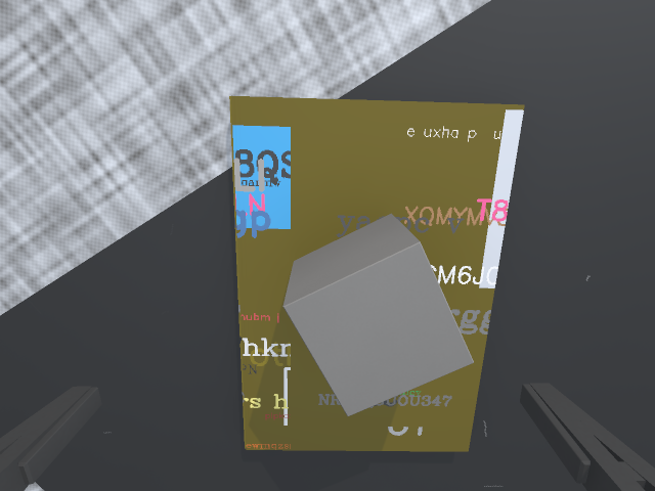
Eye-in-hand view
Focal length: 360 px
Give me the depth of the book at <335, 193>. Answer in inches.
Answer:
That's 6.0 inches.
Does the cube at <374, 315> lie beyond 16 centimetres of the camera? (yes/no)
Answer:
No.
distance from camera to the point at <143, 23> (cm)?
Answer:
Close to 14.3 centimetres.
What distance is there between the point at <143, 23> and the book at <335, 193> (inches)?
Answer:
Around 4.0 inches, point to point.
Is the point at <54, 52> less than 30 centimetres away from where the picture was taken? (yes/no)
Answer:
Yes.
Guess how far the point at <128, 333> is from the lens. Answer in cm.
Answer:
That's 17.9 centimetres.
